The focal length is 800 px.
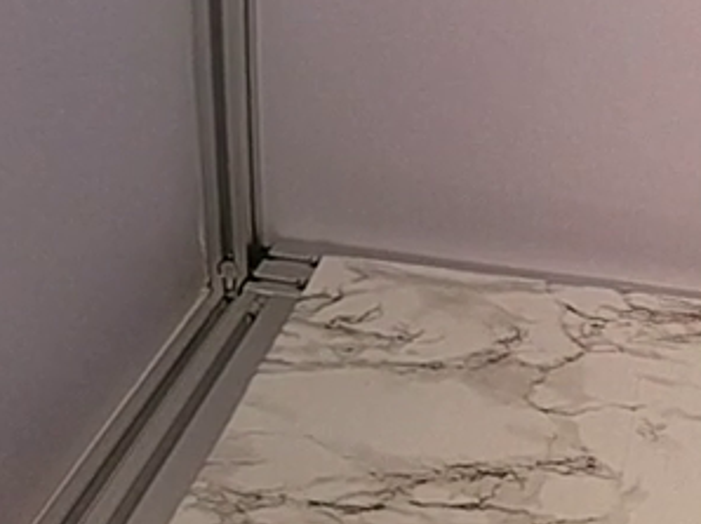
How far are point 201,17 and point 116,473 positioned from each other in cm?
27.6

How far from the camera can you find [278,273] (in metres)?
0.512

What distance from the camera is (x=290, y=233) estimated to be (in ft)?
1.787

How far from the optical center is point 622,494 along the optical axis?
313mm

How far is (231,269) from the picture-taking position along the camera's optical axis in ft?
1.744

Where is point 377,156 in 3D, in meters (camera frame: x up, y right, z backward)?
(0.068, 0.017, -0.507)

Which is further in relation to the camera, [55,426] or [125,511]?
[55,426]

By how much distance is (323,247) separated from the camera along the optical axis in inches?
21.09

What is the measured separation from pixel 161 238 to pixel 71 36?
154 mm

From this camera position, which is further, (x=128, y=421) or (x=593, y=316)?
(x=593, y=316)

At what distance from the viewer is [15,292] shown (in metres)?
0.321

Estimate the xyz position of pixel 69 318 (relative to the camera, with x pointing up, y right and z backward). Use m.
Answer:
(-0.028, -0.135, -0.367)

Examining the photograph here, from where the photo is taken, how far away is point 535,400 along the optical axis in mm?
370

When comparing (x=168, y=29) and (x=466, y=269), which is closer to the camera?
(x=168, y=29)

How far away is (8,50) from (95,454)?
19.7 cm

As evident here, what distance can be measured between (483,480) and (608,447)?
0.063 m

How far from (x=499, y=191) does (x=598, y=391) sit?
0.539 feet

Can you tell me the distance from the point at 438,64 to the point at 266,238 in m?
0.171

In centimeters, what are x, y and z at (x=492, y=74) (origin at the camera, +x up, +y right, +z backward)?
(11.3, 8.6, -46.6)

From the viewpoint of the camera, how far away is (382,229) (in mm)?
527

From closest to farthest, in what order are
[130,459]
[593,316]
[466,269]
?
[130,459] < [593,316] < [466,269]

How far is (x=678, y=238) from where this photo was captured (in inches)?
18.92

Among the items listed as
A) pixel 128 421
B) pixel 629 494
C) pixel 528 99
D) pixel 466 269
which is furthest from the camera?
pixel 466 269
